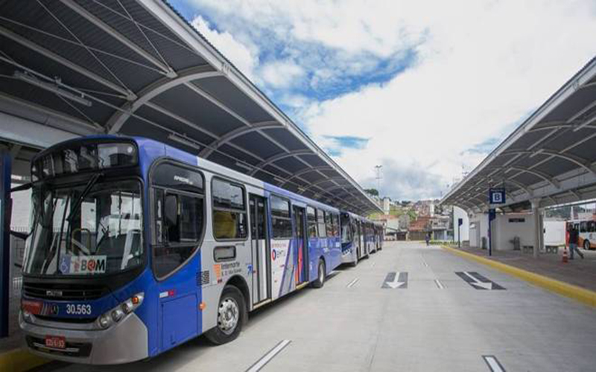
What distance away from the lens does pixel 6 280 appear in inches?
273

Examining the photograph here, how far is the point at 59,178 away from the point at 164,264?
184 centimetres

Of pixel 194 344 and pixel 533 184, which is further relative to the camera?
pixel 533 184

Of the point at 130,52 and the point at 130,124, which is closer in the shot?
the point at 130,52

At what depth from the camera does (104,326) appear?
481 cm

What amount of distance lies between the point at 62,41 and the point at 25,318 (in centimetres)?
466

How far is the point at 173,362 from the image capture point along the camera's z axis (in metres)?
6.23

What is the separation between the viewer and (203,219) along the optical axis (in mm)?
6609

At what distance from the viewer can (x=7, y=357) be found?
5727mm

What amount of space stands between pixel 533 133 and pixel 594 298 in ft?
21.3

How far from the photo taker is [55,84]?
835 cm

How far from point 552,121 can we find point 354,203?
28.2m

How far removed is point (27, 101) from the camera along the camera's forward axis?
8531 millimetres

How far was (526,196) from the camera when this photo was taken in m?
28.5

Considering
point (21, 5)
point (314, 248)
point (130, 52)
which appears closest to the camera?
point (21, 5)

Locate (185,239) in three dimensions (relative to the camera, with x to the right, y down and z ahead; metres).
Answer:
(-1.64, 0.79, 6.08)

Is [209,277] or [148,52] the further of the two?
[148,52]

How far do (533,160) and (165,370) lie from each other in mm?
19530

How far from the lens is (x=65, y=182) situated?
18.2 feet

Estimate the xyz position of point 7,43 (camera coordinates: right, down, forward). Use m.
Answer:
(-4.88, -2.39, 6.98)

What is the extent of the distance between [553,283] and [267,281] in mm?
9658

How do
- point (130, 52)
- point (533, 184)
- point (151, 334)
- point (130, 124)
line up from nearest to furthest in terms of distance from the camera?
point (151, 334)
point (130, 52)
point (130, 124)
point (533, 184)

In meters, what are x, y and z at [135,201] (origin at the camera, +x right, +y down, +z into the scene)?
(-2.04, 0.20, 5.25)
